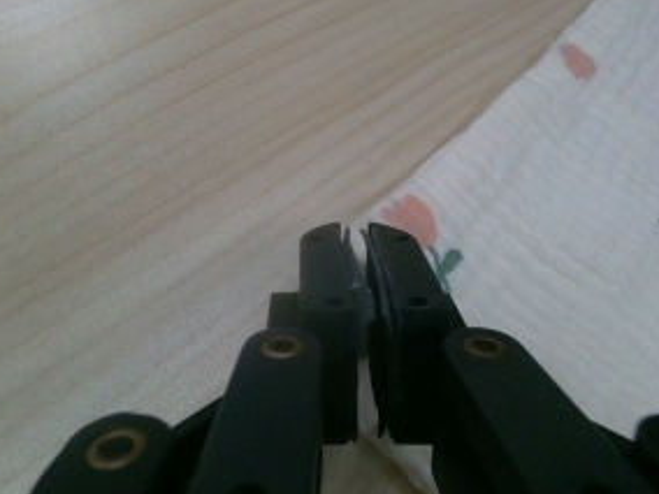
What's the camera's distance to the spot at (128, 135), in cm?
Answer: about 12.2 cm
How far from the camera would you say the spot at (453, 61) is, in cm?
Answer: about 16.3 cm
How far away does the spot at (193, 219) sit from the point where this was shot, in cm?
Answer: about 11.6 cm
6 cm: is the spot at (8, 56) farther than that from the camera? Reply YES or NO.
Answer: YES
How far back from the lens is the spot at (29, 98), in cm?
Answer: about 12.0 cm
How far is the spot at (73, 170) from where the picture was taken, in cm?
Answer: about 11.4 cm
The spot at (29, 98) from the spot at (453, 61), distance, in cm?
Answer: about 12.4 cm
